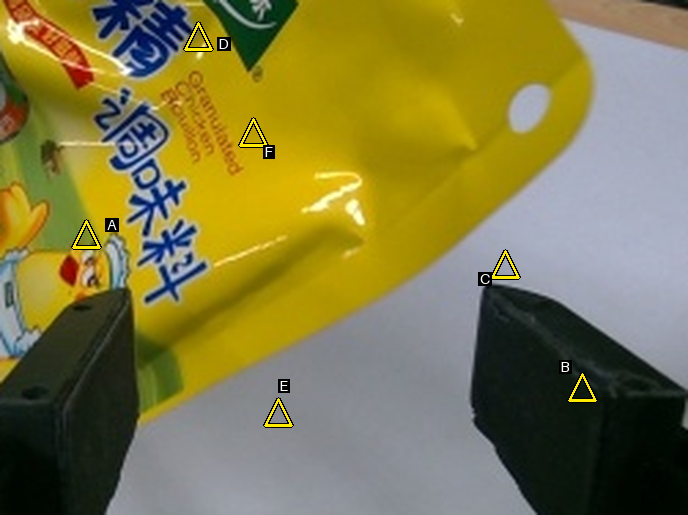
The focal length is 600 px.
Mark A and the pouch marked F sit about 5 cm from each other.
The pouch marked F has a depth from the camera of 14 cm.
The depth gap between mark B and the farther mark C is 23 cm.
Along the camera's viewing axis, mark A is 15 cm out.
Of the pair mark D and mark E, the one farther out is mark E.
